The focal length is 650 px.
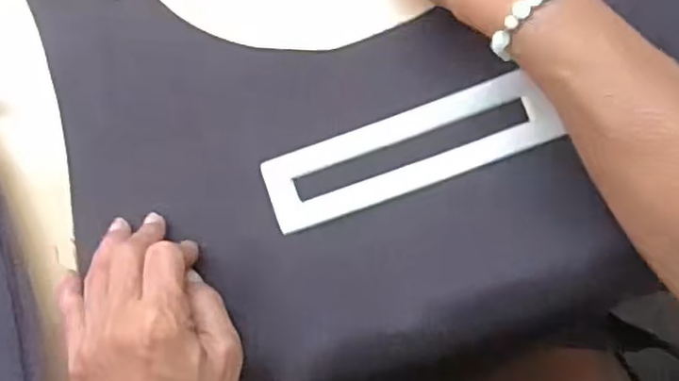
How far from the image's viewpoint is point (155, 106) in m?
0.378

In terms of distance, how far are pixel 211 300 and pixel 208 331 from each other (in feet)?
0.059

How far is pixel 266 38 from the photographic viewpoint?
378mm

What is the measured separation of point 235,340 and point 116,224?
0.321 ft

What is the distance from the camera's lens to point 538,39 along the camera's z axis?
0.982ft

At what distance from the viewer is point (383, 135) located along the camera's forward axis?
363 mm

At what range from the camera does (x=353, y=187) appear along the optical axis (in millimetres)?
360

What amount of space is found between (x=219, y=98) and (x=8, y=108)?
134mm

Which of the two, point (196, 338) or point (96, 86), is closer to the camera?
point (196, 338)

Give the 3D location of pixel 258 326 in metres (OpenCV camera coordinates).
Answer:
(-0.042, 0.072, 0.344)

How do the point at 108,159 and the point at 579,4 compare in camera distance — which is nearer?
the point at 579,4

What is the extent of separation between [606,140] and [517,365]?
258 mm

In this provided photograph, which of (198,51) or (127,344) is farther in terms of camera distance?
(198,51)

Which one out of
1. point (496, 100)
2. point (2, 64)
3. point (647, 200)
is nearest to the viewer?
point (647, 200)

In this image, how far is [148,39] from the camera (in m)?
0.381

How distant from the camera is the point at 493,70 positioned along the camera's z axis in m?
0.355

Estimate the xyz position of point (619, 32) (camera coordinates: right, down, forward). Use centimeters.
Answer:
(12.4, -7.0, 29.2)

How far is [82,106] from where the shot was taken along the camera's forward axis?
37.6 centimetres

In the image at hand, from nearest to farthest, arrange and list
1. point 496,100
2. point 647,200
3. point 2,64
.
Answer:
point 647,200 < point 496,100 < point 2,64

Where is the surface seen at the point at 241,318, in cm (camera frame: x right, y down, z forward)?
(-5.1, 6.7, 34.4)

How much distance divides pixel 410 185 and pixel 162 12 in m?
0.176

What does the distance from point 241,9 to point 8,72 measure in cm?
15.3

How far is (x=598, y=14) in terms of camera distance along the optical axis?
0.295 metres
